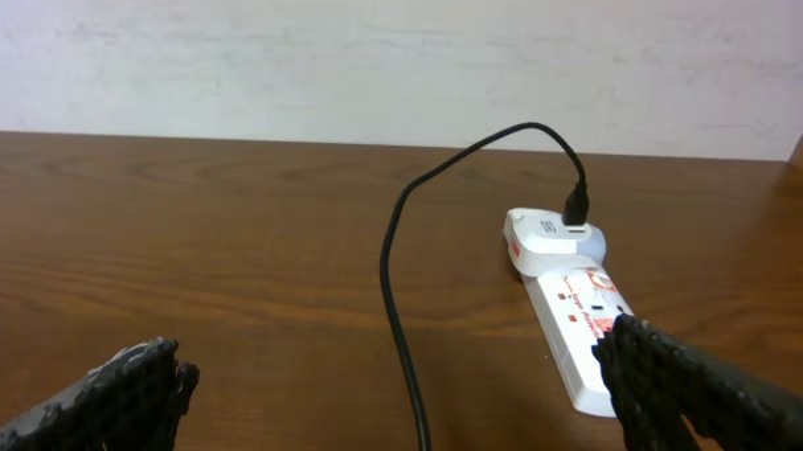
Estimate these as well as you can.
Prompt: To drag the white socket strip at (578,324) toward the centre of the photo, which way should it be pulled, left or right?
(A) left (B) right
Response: (A) left

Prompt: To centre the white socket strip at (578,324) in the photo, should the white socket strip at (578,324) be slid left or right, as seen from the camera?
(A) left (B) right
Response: (A) left

